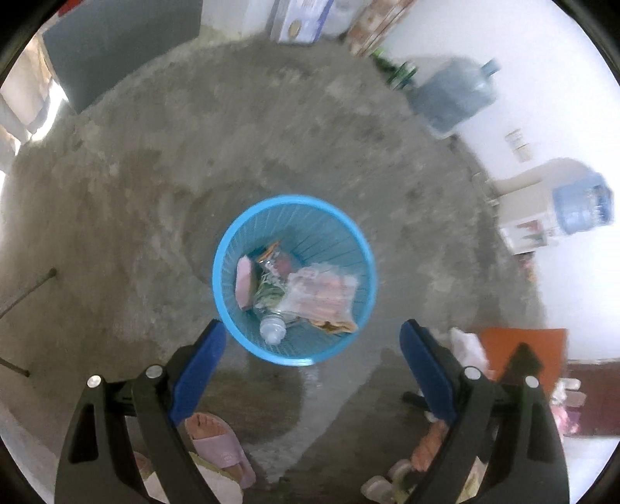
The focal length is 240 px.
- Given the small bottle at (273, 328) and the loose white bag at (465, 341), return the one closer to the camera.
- That would be the small bottle.
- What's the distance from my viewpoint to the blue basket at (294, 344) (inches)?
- It's 13.9 in away.
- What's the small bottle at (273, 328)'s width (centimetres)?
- 4.1 cm or so.
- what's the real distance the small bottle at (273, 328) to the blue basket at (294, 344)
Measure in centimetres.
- Looks like 4.4 cm.
